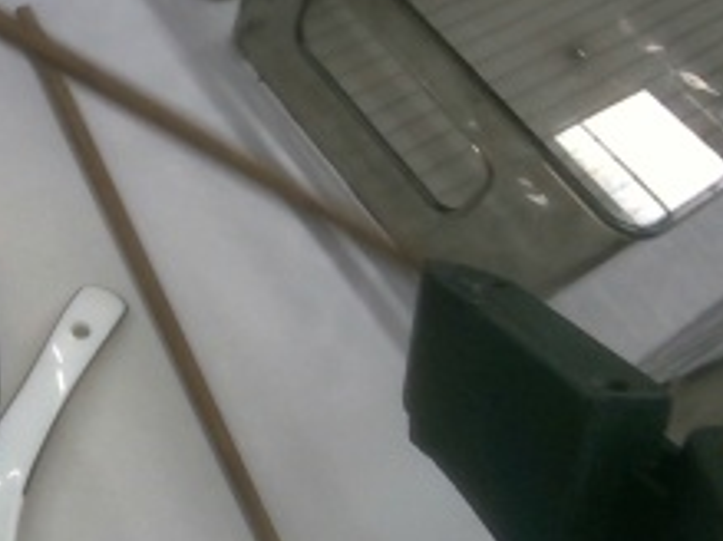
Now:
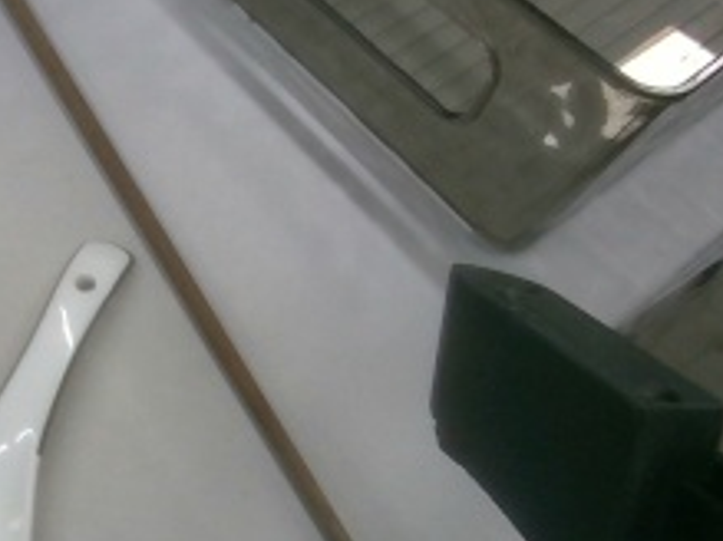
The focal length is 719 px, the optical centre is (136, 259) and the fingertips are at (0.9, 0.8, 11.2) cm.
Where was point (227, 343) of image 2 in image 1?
[209, 401]
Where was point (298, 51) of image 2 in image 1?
[302, 117]
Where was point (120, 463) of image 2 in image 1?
[99, 508]
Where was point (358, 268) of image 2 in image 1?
[337, 338]
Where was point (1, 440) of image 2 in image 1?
out of view
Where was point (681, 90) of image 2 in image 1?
[654, 227]
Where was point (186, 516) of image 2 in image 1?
out of view
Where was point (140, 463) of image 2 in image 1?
[117, 510]
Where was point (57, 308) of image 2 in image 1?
[52, 351]
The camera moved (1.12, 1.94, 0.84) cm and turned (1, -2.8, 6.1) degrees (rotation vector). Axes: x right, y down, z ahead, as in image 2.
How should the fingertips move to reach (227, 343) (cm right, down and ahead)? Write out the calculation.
Same point in image 1: (209, 401)
Lens distortion: small
With the camera's turn undone = (209, 401) rotated by (-1, 2.8, -6.1) degrees = (261, 405)
Disparity in y = 405 - 343 = 62 px
Pixels from centre = 405 - 259 = 146 px
Depth = (focal length * move down - pixels from centre * move ahead) / disparity = (719 * 1.94 - 146 * 0.84) / 62 = (1394.86 - 122.64) / 62 = 1272.22 / 62 = 20.5 cm
Right of the camera = (x - centre x) * depth / focal length = (227 - 136) * 20.5 / 719 = 2.6 cm
Down from the camera = (y - centre y) * depth / focal length = (343 - 259) * 20.5 / 719 = 2.4 cm
From the fingertips = (right, down, depth) - fingertips = (2.6, 2.4, 20.5) - (0.9, 0.8, 11.2) = (1.7, 1.6, 9.3) cm
Would the fingertips close on that exact spot? no
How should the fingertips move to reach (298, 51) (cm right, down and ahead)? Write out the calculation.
Same point in image 1: (302, 117)
Lens distortion: small
With the camera's turn undone = (302, 117) rotated by (-1, 2.8, -6.1) degrees = (323, 110)
Disparity in y = 110 - 51 = 59 px
Pixels from centre = 110 - 259 = -149 px
Depth = (focal length * move down - pixels from centre * move ahead) / disparity = (719 * 1.94 - (-149) * 0.84) / 59 = (1394.86 - (-125.16)) / 59 = 1520.02 / 59 = 25.8 cm
Right of the camera = (x - centre x) * depth / focal length = (298 - 136) * 25.8 / 719 = 5.8 cm
Down from the camera = (y - centre y) * depth / focal length = (51 - 259) * 25.8 / 719 = -7.5 cm
From the fingertips = (right, down, depth) - fingertips = (5.8, -7.5, 25.8) - (0.9, 0.8, 11.2) = (4.9, -8.3, 14.6) cm
Would the fingertips close on that exact spot? no
